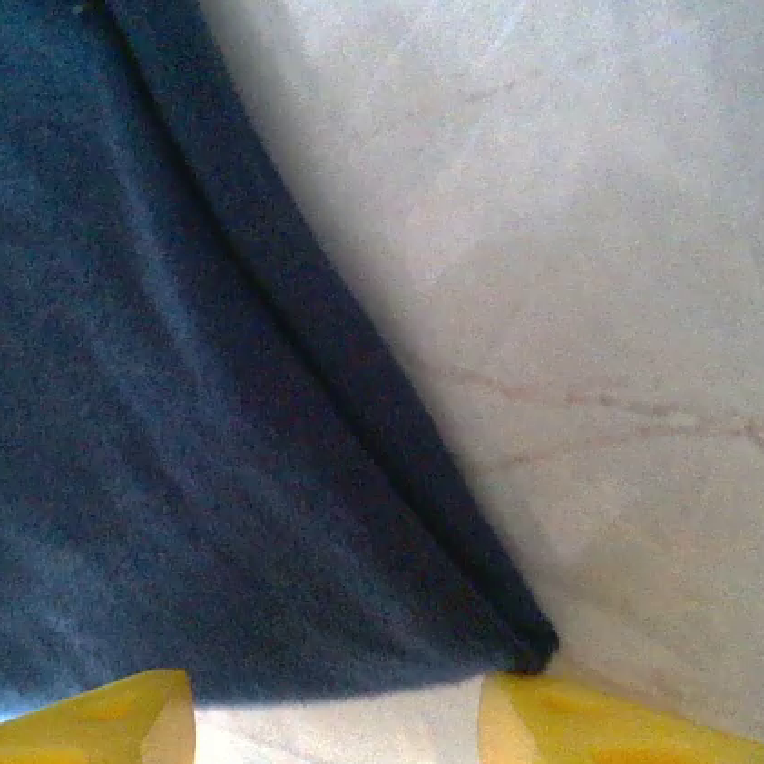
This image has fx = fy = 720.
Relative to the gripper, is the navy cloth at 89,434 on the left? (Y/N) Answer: Y.
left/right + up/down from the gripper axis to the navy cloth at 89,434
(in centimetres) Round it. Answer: 4 cm to the left, then 2 cm up.
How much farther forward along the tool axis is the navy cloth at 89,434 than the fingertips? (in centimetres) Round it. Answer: 3 cm.
